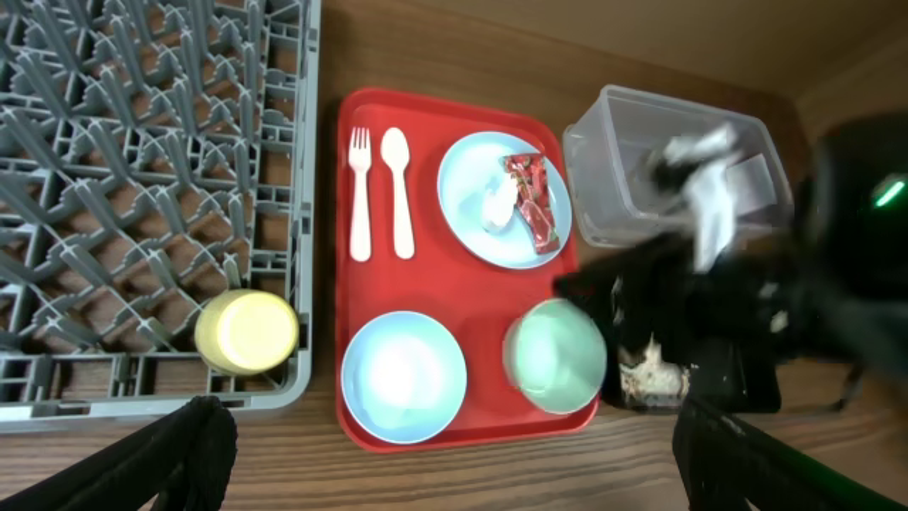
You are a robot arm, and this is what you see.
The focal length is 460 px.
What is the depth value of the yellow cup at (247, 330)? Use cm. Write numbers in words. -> thirty-three centimetres
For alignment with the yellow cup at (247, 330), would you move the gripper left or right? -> left
